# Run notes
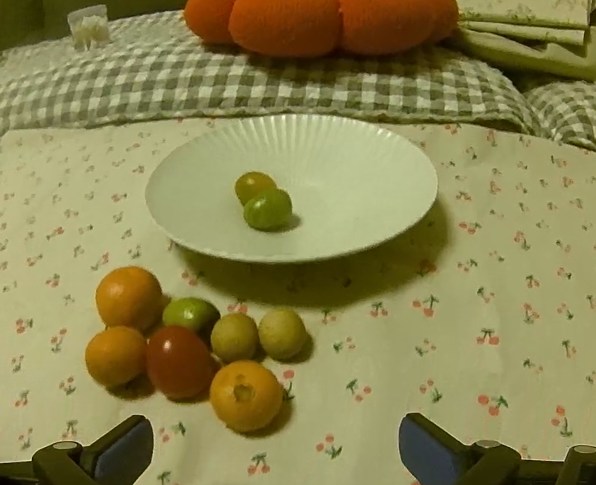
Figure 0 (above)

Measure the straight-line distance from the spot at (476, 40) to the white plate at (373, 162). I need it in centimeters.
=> 38.2
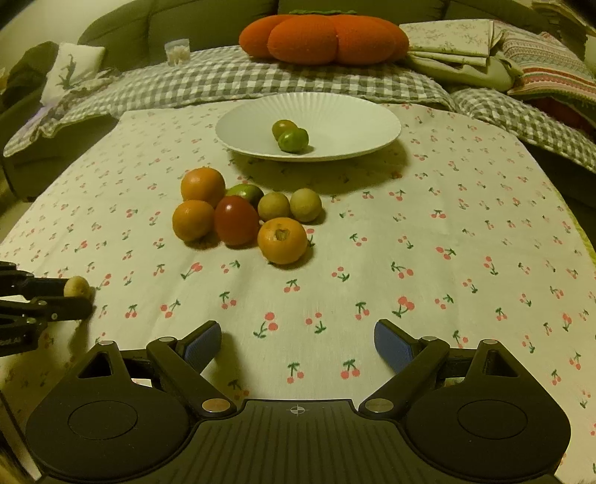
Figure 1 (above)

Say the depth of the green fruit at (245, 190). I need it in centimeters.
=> 22.4
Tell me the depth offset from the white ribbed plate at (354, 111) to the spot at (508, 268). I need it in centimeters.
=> -14.2
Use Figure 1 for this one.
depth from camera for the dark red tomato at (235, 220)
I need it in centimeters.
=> 19.7
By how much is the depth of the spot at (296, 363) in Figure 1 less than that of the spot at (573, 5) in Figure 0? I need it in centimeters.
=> 34.7
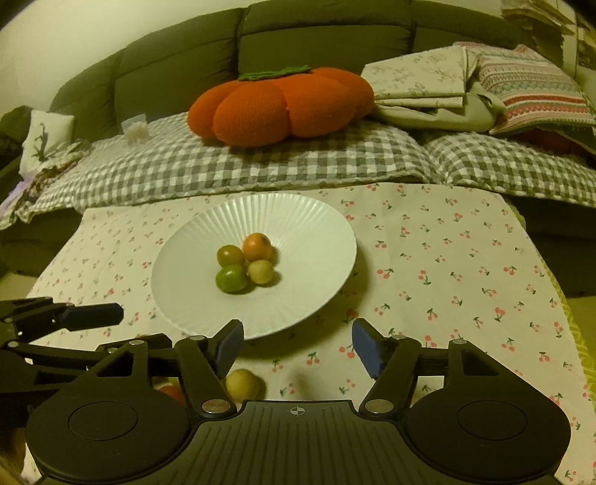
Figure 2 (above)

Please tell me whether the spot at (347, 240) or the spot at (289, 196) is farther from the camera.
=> spot at (289, 196)
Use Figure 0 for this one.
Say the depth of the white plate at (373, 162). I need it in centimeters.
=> 36.1
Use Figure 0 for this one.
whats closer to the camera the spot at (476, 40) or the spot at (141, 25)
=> spot at (476, 40)
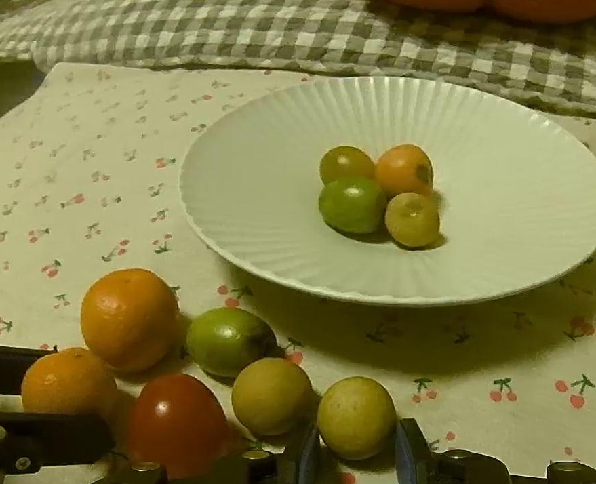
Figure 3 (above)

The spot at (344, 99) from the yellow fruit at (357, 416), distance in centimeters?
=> 23.2
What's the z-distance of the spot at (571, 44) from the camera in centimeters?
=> 37.7
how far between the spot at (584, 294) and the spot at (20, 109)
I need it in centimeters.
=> 53.6
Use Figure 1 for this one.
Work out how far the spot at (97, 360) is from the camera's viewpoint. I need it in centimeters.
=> 6.9
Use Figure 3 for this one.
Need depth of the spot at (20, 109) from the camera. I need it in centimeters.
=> 47.4
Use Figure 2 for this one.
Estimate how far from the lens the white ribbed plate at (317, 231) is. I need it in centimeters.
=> 30.4
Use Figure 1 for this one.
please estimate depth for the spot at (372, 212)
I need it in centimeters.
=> 22.9
